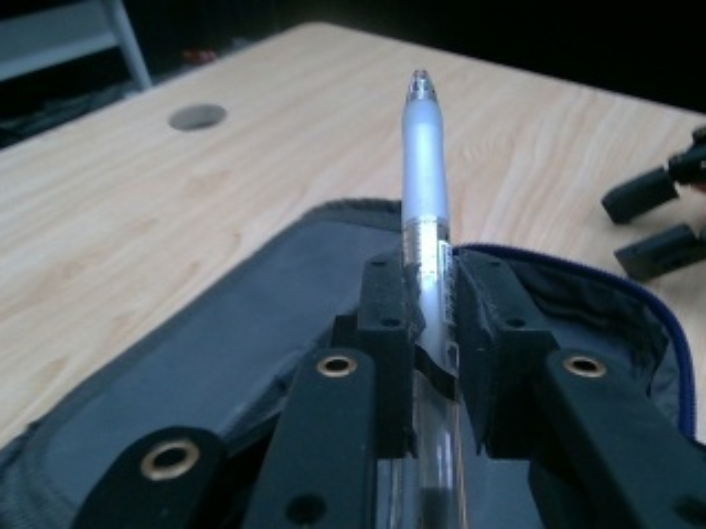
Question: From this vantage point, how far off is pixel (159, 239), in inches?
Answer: approx. 12.4 inches

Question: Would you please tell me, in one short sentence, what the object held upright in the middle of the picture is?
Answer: It is a pen.

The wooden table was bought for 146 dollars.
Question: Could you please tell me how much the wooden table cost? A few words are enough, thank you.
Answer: 146 dollars

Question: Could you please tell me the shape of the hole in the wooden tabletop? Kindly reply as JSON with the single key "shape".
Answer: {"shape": "round"}

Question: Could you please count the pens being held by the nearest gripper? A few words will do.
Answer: Just one pen.

